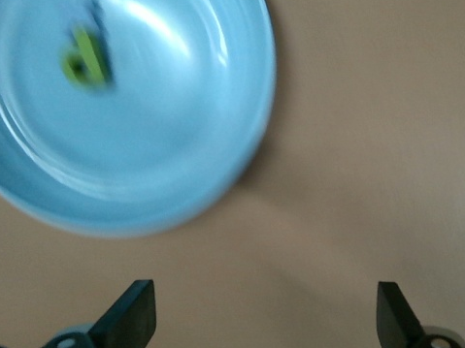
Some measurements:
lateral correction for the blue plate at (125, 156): Left.
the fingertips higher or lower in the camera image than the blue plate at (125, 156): Lower.
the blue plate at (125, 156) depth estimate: 23 centimeters.
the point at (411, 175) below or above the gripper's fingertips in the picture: Above.
